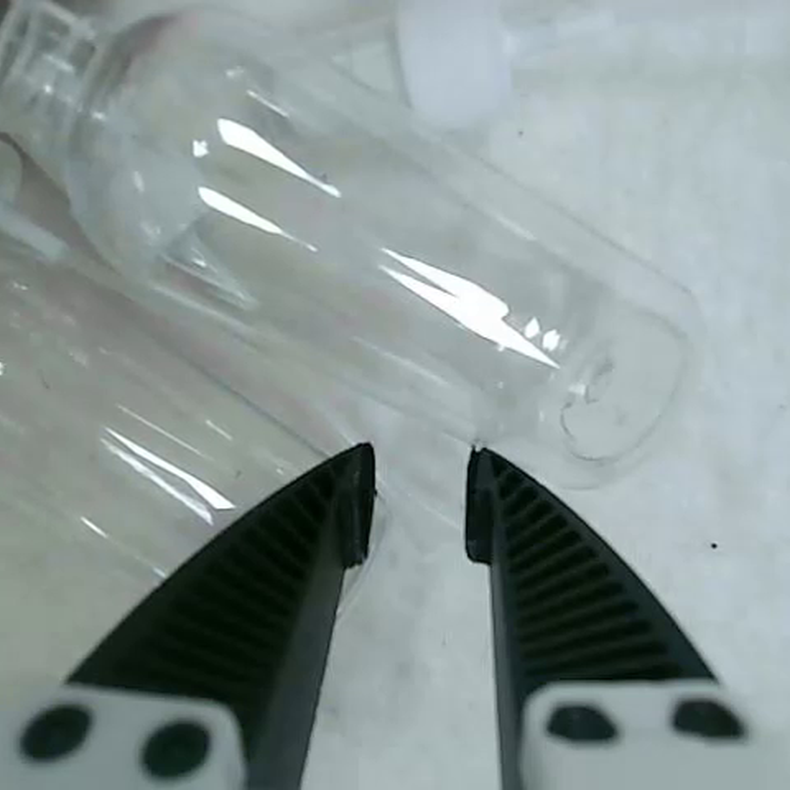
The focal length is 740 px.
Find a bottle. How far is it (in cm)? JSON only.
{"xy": [252, 190], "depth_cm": 15.1}
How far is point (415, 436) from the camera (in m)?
0.166
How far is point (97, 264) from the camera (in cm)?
15.8
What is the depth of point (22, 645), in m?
0.181
